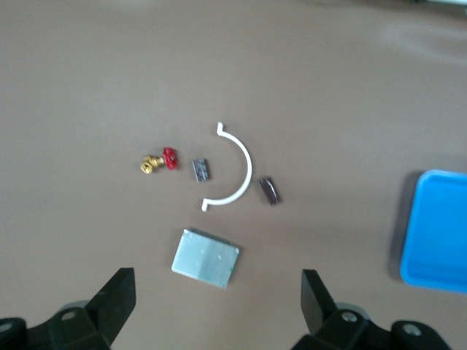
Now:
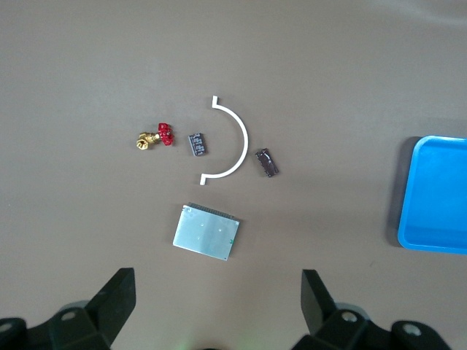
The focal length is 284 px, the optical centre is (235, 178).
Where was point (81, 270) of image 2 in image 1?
[76, 291]
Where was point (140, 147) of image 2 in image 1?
[144, 170]
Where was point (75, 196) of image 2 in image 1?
[76, 216]
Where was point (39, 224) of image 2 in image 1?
[38, 242]
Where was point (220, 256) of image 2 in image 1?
[218, 283]
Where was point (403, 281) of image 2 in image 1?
[406, 317]
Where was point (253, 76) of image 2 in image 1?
[259, 105]
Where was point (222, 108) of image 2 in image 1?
[227, 135]
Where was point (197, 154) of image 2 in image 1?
[200, 179]
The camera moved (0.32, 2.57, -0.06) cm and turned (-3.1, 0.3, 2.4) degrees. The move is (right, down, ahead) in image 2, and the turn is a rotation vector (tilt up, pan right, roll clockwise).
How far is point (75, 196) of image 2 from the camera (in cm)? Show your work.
Match in image 1: (76, 216)
Lens distortion: small
Corrected for the turn = (76, 216) rotated by (3.1, -0.3, -2.4) degrees = (76, 207)
Disparity in y = 207 − 196 = 11 px
Pixels from centre = 207 − 178 = 29 px
Depth = (focal length × move down − pixels from centre × move ahead) ÷ disparity = (284 × 2.57 − 29 × (-0.06)) ÷ 11 = (729.88 − (-1.74)) ÷ 11 = 731.62 ÷ 11 = 66.5 cm
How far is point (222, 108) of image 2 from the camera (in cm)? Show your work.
Match in image 1: (227, 135)
Lens distortion: small
Corrected for the turn = (227, 135) rotated by (3.1, -0.3, -2.4) degrees = (223, 120)
Disparity in y = 120 − 108 = 12 px
Pixels from centre = 120 − 178 = -58 px
Depth = (focal length × move down − pixels from centre × move ahead) ÷ disparity = (284 × 2.57 − (-58) × (-0.06)) ÷ 12 = (729.88 − 3.48) ÷ 12 = 726.4 ÷ 12 = 60.5 cm
